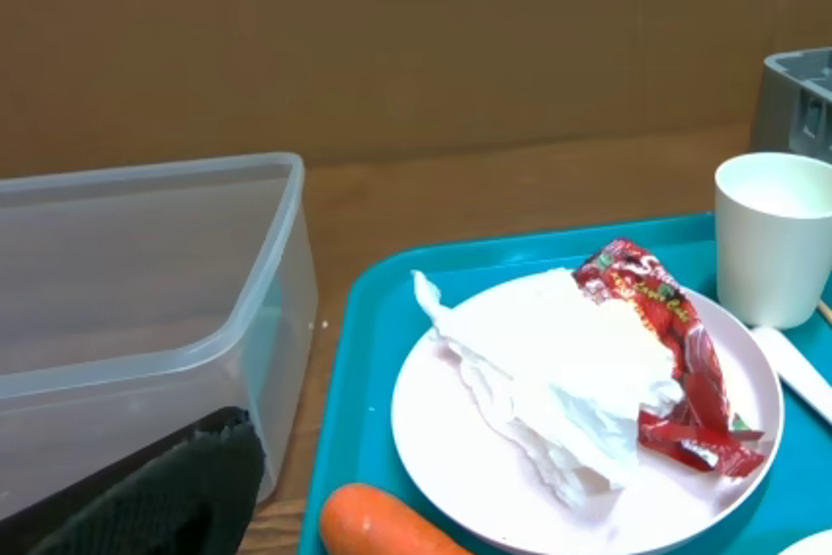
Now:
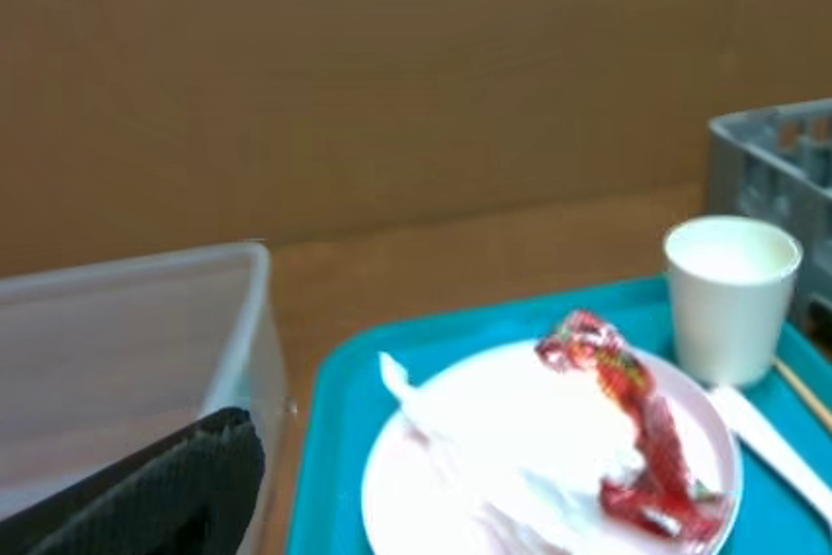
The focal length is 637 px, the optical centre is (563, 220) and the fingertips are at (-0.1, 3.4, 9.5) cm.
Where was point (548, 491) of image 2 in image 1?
[584, 414]
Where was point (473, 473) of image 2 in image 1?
[505, 393]
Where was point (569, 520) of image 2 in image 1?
[605, 445]
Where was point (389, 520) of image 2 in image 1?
[418, 434]
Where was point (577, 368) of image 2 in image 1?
[615, 297]
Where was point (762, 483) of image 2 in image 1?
[804, 424]
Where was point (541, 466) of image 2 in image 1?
[578, 388]
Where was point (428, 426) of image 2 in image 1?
[460, 344]
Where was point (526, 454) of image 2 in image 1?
[562, 375]
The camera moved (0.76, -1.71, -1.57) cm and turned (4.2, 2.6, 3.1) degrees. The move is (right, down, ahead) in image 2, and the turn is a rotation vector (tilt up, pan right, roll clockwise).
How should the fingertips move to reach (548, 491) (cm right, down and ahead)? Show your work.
Match in image 1: (584, 414)
Lens distortion: small
Without the rotation = (584, 414) rotated by (-4.2, -2.6, -3.1) degrees = (567, 465)
Parallax in y = 465 - 491 = -26 px
Pixels from centre = 465 - 220 = 245 px
Depth = (focal length × move down - pixels from centre × move ahead) / parallax = (637 × (-1.71) - 245 × (-1.57)) / (-26) = (-1089.27 - (-384.65)) / (-26) = -704.62 / (-26) = 27.1 cm
Right of the camera = (x - centre x) × depth / focal length = (548 - 563) × 27.1 / 637 = -0.6 cm
Down from the camera = (y - centre y) × depth / focal length = (491 - 220) × 27.1 / 637 = 11.5 cm
Offset = (right, down, depth) - fingertips = (-0.6, 11.5, 27.1) - (-0.1, 3.4, 9.5) = (-0.5, 8.1, 17.6) cm
Would closing now pinch that exact spot? no
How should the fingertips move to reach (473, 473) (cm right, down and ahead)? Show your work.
Match in image 1: (505, 393)
Lens distortion: small
Without the rotation = (505, 393) rotated by (-4.2, -2.6, -3.1) degrees = (485, 449)
Parallax in y = 449 - 473 = -24 px
Pixels from centre = 449 - 220 = 229 px
Depth = (focal length × move down - pixels from centre × move ahead) / parallax = (637 × (-1.71) - 229 × (-1.57)) / (-24) = (-1089.27 - (-359.53)) / (-24) = -729.74 / (-24) = 30.4 cm
Right of the camera = (x - centre x) × depth / focal length = (473 - 563) × 30.4 / 637 = -4.3 cm
Down from the camera = (y - centre y) × depth / focal length = (473 - 220) × 30.4 / 637 = 12.1 cm
Offset = (right, down, depth) - fingertips = (-4.3, 12.1, 30.4) - (-0.1, 3.4, 9.5) = (-4.2, 8.7, 20.9) cm
Would closing now pinch that exact spot? no
